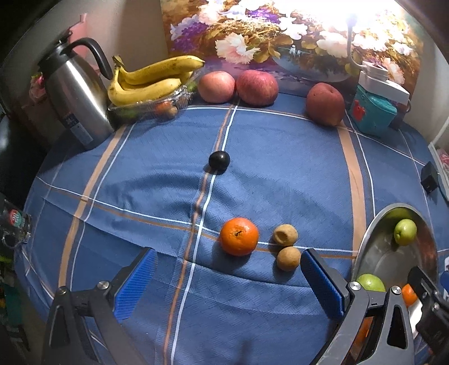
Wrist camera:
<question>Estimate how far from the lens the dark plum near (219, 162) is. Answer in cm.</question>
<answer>22.0 centimeters</answer>
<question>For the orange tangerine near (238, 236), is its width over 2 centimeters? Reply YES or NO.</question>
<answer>YES</answer>
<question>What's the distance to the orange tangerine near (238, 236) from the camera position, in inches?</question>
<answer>6.4 inches</answer>
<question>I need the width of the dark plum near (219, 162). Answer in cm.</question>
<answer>2.8 centimeters</answer>
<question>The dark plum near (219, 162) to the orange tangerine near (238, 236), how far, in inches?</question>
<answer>4.1 inches</answer>
